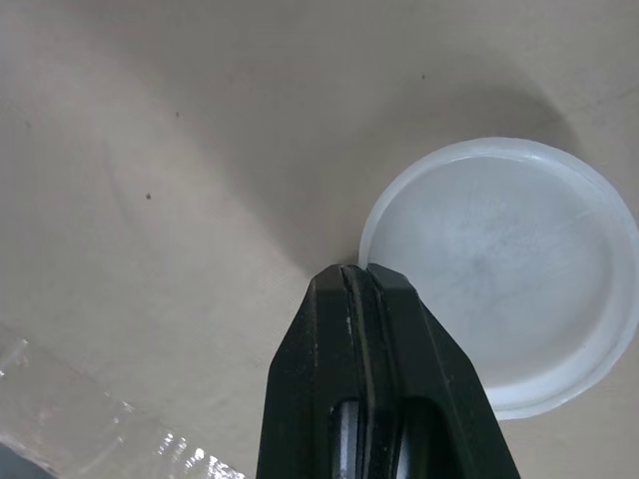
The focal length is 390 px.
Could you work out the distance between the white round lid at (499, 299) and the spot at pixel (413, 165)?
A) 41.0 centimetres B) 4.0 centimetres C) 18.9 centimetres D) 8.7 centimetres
B) 4.0 centimetres
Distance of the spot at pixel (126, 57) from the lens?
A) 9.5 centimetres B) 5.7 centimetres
A) 9.5 centimetres
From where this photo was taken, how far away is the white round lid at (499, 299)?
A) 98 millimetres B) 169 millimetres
A) 98 millimetres
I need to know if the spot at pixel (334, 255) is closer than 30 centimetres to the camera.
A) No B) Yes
B) Yes
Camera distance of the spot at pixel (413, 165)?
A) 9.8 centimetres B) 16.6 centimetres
A) 9.8 centimetres
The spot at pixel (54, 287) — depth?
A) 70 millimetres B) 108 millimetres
B) 108 millimetres
